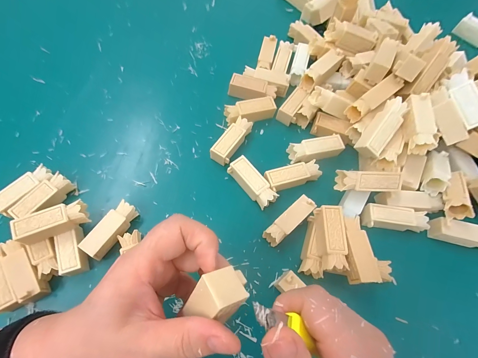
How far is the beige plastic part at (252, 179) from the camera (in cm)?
27.2
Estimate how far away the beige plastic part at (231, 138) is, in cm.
28.9
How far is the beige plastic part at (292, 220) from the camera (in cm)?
25.8
